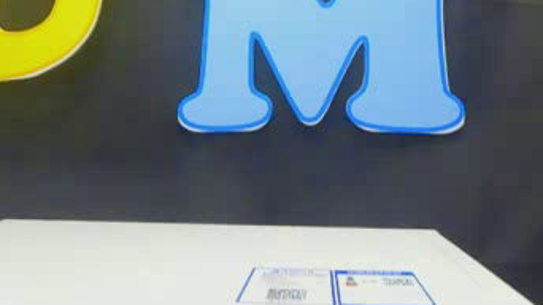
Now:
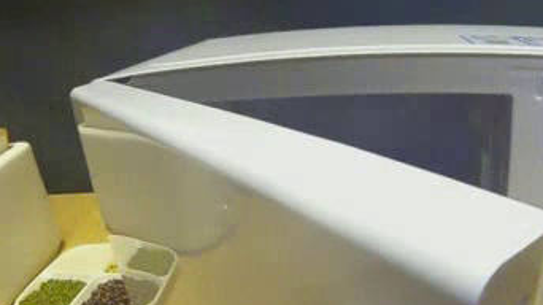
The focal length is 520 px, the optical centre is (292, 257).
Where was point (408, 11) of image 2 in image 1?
[268, 196]
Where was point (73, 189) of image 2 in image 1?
out of view
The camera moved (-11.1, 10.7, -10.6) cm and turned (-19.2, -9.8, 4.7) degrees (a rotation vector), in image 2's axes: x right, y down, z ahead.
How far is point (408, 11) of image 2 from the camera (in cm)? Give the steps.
Same point in image 1: (268, 196)
Lens distortion: too large to triangulate
Estimated depth ≈ 63.0 cm
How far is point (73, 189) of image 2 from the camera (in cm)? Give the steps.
Same point in image 1: out of view, so can't triangulate
Estimated depth ≈ 85.8 cm
